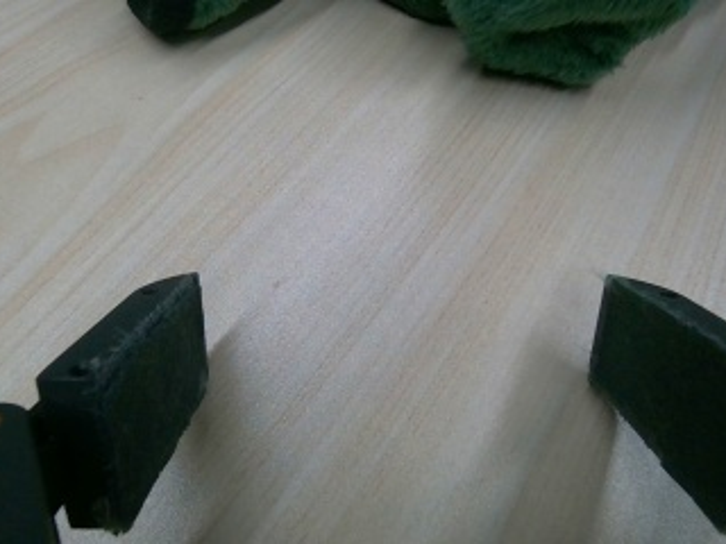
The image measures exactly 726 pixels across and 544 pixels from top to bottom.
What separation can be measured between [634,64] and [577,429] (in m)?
0.11

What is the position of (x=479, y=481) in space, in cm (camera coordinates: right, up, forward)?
(2.2, -4.0, 9.4)

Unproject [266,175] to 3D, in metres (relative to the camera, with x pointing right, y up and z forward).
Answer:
(-0.025, 0.025, 0.128)

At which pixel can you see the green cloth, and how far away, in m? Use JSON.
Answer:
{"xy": [556, 35], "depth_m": 0.134}

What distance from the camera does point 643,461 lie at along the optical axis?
3.79 inches

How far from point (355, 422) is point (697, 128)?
12.4cm

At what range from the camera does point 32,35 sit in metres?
0.15

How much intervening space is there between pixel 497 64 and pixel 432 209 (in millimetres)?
51

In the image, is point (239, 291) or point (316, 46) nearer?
point (239, 291)

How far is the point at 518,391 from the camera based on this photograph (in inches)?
4.04

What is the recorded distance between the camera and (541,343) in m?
0.11

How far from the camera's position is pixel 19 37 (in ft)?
0.50

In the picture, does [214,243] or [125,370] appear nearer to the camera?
[125,370]

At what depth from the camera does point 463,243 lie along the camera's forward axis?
119 millimetres

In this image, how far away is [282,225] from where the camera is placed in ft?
0.40

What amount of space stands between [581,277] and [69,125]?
0.460ft

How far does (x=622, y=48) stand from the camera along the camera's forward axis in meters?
0.13

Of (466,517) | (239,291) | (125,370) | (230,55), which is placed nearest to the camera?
(125,370)
